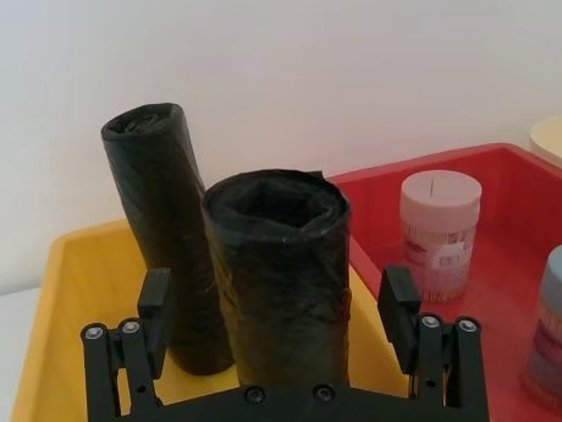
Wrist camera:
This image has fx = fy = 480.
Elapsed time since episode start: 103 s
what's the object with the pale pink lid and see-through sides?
It's a small plastic container of what look like toothpicks or cotton swabs.
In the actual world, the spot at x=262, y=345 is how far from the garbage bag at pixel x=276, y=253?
39 mm.
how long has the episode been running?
It's been running for 103 s.
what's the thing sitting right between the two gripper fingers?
roll of black plastic bags
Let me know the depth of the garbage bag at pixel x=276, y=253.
131 mm.
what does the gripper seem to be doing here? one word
Grasping
